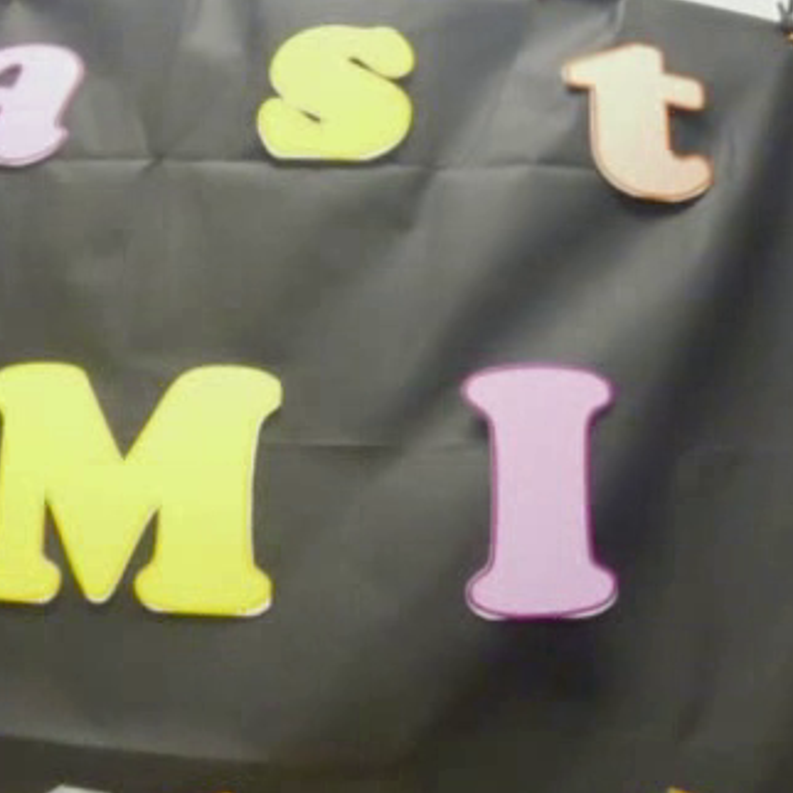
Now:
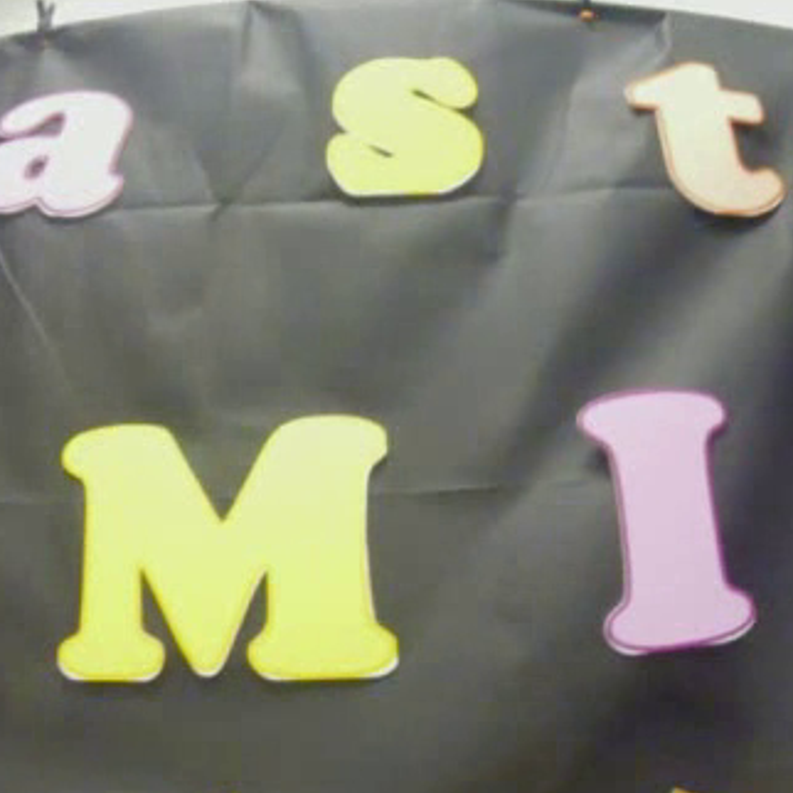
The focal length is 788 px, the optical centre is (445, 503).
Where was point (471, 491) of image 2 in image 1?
[356, 447]
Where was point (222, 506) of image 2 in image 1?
[125, 444]
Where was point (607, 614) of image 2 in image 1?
[470, 578]
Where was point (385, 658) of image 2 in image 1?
[259, 599]
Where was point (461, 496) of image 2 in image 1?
[346, 451]
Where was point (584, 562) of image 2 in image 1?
[456, 526]
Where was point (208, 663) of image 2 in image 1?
[98, 591]
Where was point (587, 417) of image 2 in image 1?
[472, 386]
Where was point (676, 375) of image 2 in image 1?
[568, 353]
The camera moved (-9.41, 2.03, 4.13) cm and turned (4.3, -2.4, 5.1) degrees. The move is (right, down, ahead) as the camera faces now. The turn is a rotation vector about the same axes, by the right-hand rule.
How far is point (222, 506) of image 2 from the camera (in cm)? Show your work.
In image 1: (125, 444)
Lens distortion: too large to triangulate
Depth: about 80.0 cm
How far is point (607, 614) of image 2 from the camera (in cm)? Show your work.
In image 1: (470, 578)
Lens distortion: too large to triangulate
Depth: about 79.8 cm
